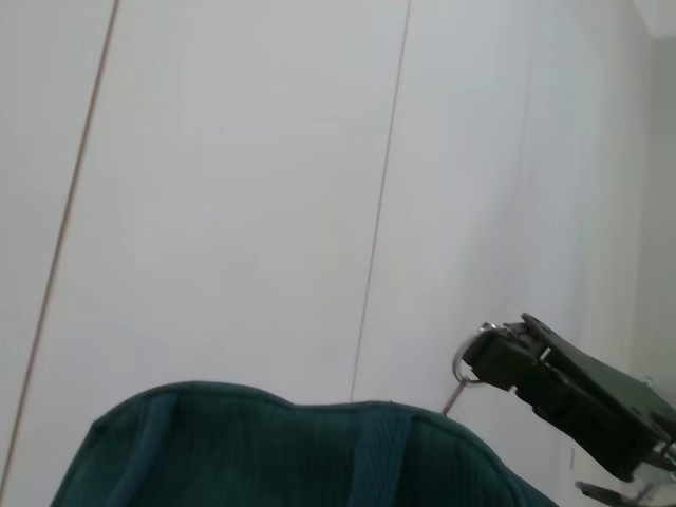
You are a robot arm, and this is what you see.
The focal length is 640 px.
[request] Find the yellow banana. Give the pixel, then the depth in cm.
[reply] not in the image
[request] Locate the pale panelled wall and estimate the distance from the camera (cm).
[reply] [233, 190], 59.0 centimetres
